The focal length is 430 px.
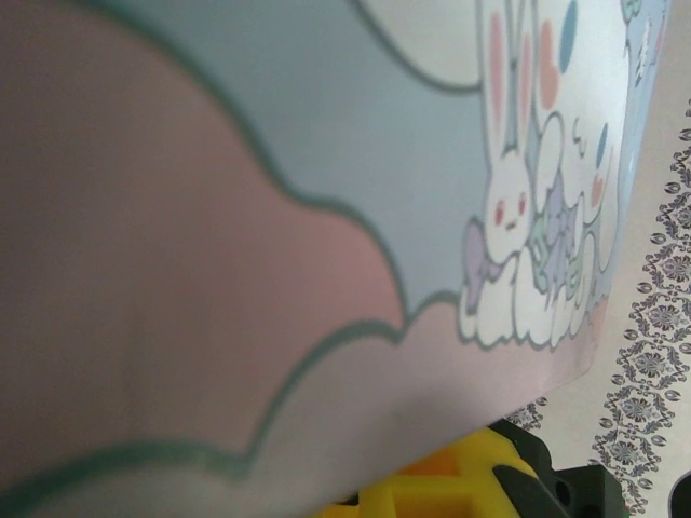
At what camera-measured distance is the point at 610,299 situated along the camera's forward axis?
0.522 meters

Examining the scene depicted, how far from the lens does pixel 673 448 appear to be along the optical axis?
1.647 ft

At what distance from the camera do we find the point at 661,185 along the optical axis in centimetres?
48.8

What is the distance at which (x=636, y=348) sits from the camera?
1.680 ft

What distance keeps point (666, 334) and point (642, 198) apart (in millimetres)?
163

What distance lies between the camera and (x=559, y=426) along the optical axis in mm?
562

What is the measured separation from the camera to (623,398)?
52.3 centimetres

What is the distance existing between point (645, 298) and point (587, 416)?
16.7cm

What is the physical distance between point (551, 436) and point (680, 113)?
42.5 cm

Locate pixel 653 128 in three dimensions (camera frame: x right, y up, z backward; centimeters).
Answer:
(36.6, 15.5, -48.7)

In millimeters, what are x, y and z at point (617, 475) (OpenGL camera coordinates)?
(353, -270, -532)

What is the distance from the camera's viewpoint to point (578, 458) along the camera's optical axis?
553mm

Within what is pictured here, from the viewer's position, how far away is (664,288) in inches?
19.46

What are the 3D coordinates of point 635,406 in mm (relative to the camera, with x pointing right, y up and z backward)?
(366, -177, -517)

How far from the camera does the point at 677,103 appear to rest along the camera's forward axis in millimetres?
475

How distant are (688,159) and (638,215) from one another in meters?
0.076
